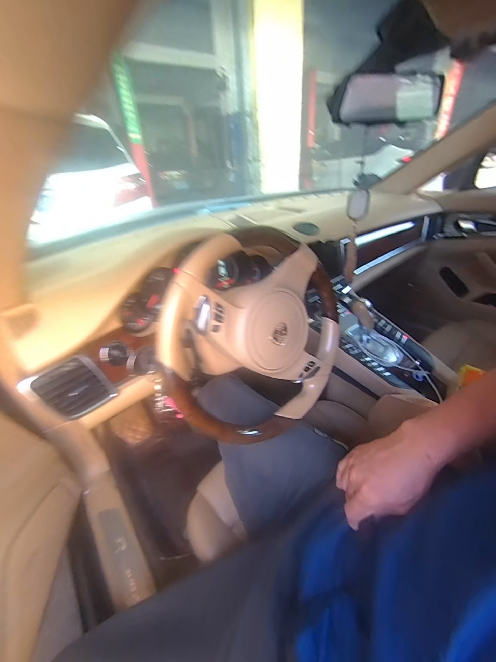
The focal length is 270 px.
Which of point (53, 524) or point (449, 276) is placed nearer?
point (53, 524)

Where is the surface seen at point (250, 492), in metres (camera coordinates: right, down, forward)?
(0.005, 0.310, 0.529)

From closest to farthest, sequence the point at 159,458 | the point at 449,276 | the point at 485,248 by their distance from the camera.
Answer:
the point at 159,458
the point at 485,248
the point at 449,276

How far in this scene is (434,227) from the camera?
118.1 cm

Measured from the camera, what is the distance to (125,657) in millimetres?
362

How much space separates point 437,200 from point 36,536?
5.308 ft

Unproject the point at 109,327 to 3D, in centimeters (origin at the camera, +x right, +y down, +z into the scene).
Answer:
(-25.0, -0.7, 49.4)

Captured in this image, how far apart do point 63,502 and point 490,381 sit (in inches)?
33.03

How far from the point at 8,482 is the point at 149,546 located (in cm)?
37.4

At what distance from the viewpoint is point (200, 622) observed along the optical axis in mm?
380

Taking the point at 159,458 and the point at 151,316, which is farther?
the point at 159,458

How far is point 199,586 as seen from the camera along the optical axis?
41.2 cm

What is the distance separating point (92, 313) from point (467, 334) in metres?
1.256

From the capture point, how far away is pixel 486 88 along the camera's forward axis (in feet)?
2.734

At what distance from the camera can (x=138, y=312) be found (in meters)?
0.560

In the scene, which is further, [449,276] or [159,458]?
[449,276]

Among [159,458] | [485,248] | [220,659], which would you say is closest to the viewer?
[220,659]

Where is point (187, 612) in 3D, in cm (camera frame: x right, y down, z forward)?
(-8.7, 40.1, 39.2)

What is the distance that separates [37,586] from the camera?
49.2 centimetres

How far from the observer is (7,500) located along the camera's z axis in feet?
1.586

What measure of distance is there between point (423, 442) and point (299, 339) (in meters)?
0.233

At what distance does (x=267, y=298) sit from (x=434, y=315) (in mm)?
1208

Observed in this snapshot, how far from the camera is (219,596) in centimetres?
39.9
